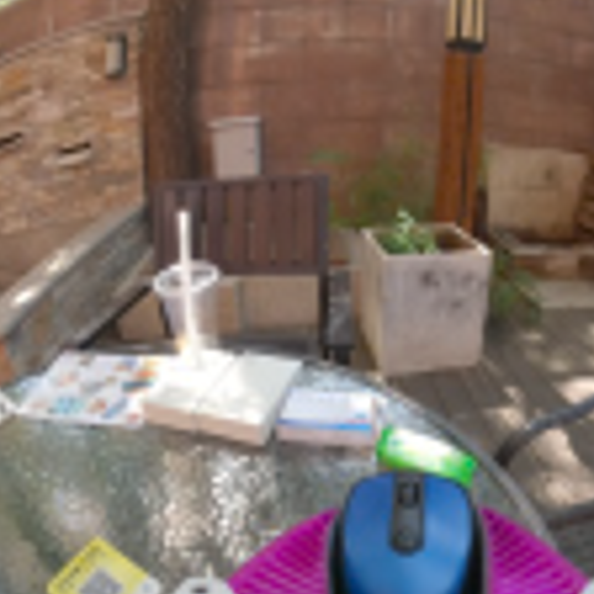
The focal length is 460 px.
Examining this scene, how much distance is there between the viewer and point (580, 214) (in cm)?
310.3

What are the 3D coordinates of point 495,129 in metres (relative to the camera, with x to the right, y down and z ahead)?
(1.397, -1.278, 3.058)

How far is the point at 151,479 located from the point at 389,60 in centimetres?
321.8

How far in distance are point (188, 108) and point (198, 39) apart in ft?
1.725

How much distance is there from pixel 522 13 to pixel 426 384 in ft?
9.496

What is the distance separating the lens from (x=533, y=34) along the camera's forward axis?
275.2cm

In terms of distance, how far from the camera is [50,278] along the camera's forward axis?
6.120 ft

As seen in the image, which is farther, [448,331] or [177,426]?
[448,331]

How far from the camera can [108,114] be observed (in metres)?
2.855

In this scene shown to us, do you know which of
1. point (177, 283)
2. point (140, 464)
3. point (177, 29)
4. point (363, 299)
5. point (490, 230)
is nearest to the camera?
point (140, 464)

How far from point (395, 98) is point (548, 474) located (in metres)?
2.698

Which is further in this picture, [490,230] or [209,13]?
[490,230]

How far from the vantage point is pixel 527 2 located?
2.655 m

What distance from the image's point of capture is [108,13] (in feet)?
8.399

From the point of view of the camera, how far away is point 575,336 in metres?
1.997

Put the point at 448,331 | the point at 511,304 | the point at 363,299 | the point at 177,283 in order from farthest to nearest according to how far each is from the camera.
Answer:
the point at 511,304
the point at 363,299
the point at 448,331
the point at 177,283

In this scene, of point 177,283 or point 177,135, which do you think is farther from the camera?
point 177,135

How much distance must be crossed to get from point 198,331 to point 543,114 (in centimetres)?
340.9

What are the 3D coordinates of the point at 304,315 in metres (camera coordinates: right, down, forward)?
(0.036, 0.088, 2.261)

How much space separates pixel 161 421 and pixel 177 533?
0.154m

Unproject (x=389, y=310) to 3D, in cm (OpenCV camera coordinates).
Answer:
(34.0, 4.7, 169.2)

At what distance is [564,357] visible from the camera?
6.023ft

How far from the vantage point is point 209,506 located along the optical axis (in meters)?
0.378
